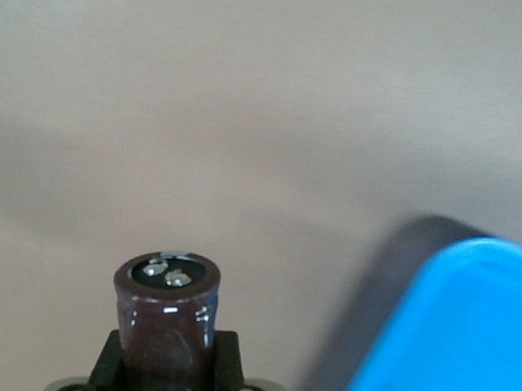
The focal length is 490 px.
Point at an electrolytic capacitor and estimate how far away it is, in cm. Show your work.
Position in the image: (164, 306)
Edge pixels: (125, 364), (212, 364)
Span in pixels = 212 - 125 = 87 px
Actual span ≈ 2.4 cm
Depth = focal length * actual span / span in pixels = 490 * 2.4 / 87 = 13.5 cm
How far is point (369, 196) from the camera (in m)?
0.293
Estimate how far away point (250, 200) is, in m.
0.293
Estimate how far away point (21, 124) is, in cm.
27.8
